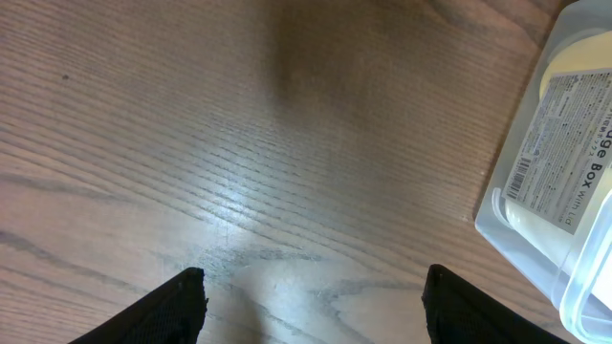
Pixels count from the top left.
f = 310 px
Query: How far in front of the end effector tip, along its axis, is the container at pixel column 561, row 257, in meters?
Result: About 0.048 meters.
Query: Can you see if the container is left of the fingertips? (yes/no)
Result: No.
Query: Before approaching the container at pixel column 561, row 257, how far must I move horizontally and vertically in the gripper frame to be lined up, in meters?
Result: Right 0.125 meters, down 0.031 meters.
